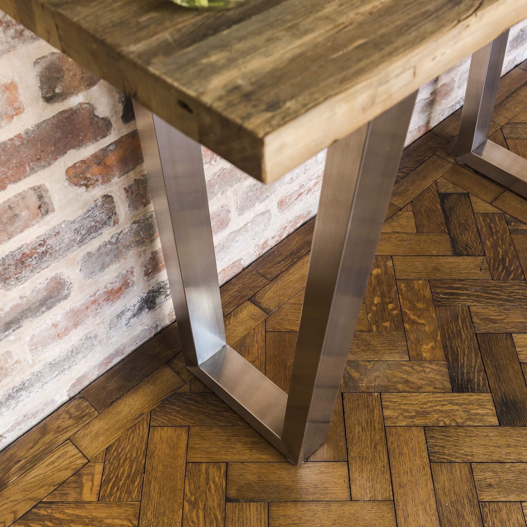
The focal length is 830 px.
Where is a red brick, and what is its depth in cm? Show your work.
Position in the image: (82, 311)
Opposite edges: (29, 349), (134, 274)
Apparent size = √((134 − 29)² + (349 − 274)²) = 129 px
True size ≈ 20.4 cm
Distance = focal length × true size ÷ apparent size = 830 × 20.4 ÷ 129 = 131.3 cm
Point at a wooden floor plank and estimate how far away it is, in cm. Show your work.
Position in the image: (287, 481)
Opposite edges: (227, 481), (349, 481)
Apparent size = 349 − 227 = 122 px
True size ≈ 19.5 cm
Distance = focal length × true size ÷ apparent size = 830 × 19.5 ÷ 122 = 132.7 cm
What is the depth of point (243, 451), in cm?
137.2
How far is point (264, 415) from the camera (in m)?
1.362
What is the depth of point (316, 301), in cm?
107.8
